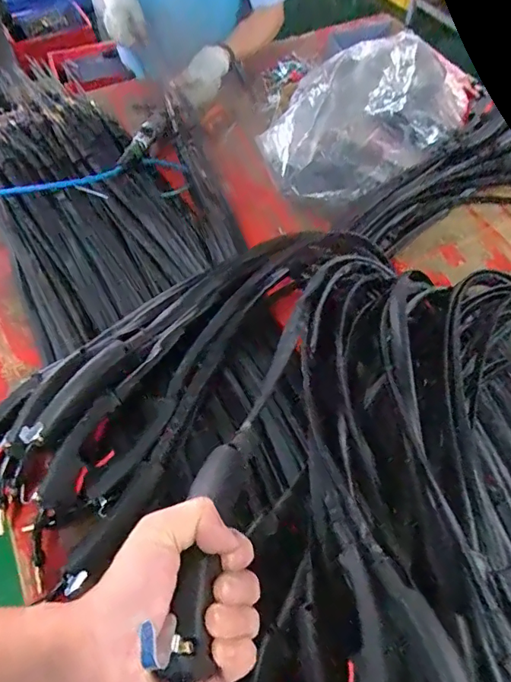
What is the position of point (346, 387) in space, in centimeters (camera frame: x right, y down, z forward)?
(12.2, 6.3, 65.9)

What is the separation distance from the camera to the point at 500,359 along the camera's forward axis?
749 millimetres

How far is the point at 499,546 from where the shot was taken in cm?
57.2

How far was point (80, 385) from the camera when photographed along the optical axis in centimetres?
63.1

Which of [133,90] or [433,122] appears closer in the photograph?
[433,122]

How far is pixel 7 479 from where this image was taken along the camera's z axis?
25.05 inches

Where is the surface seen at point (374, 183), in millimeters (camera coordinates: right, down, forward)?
(222, -293, 913)

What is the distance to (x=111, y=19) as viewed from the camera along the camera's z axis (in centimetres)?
115.8

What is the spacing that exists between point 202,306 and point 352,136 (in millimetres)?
472

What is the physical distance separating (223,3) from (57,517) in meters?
1.233

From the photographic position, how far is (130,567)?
0.277m

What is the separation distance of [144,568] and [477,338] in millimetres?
636

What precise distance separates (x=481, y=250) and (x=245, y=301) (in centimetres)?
49.3

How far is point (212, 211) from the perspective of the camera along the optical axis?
994 millimetres

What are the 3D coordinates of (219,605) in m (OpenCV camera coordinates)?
(-0.021, 0.151, 0.281)

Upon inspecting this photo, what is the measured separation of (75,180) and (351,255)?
508mm

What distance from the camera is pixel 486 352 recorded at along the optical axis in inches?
29.47

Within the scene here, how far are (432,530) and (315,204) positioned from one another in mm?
591

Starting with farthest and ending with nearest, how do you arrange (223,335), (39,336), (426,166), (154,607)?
(426,166)
(39,336)
(223,335)
(154,607)

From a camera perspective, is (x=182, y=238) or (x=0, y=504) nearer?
(x=0, y=504)

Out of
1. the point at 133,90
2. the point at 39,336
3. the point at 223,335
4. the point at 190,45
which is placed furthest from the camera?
the point at 190,45

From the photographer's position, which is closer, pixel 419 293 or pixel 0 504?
pixel 0 504

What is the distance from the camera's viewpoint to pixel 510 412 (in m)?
0.722
